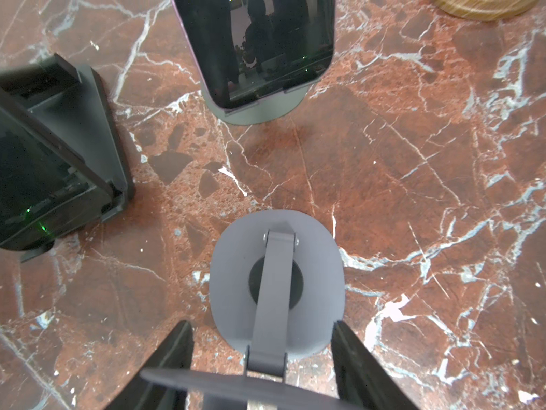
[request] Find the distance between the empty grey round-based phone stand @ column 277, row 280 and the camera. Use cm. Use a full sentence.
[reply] The camera is separated from the empty grey round-based phone stand @ column 277, row 280 by 12.2 cm.
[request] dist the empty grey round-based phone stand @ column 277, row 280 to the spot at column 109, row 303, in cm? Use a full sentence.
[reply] A straight line from the empty grey round-based phone stand @ column 277, row 280 to the spot at column 109, row 303 would be 11.6 cm long.
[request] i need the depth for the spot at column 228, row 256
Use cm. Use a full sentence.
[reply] In camera coordinates, the spot at column 228, row 256 has a depth of 14.5 cm.
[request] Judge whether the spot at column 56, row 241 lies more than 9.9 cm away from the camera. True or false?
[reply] True
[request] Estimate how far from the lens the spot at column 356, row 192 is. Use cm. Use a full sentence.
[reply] Measured from the camera, the spot at column 356, row 192 is 15.2 cm away.
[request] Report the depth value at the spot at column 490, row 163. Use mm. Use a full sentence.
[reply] The camera sees the spot at column 490, row 163 at a depth of 150 mm.
